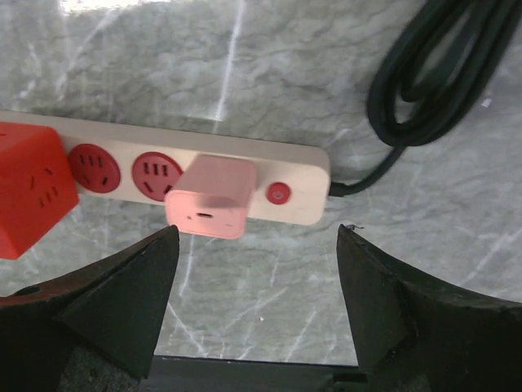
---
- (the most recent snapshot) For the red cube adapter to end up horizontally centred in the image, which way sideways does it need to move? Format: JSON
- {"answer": "right"}
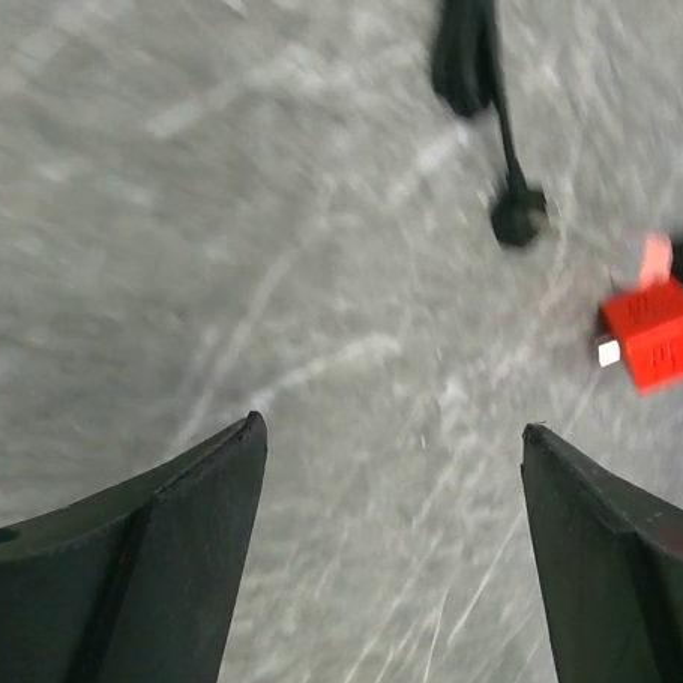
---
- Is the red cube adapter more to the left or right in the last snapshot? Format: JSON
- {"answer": "right"}
